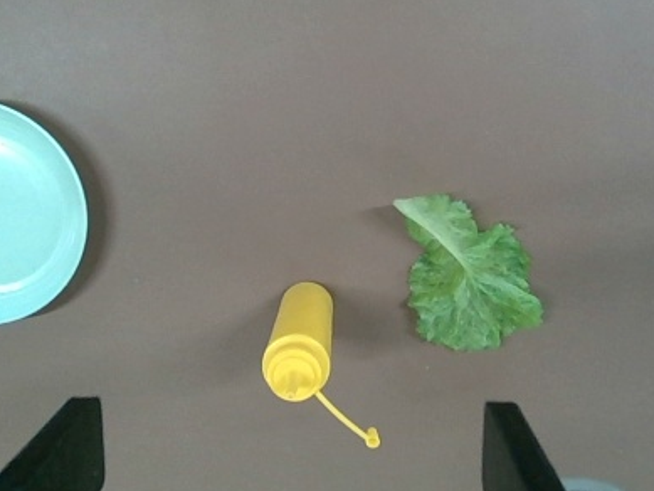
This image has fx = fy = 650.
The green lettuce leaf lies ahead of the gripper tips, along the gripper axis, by 39.9 cm.
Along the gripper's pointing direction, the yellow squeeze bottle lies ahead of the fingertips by 27.4 cm.
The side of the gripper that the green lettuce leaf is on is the right.
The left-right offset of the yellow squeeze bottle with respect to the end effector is 1.7 cm to the left.
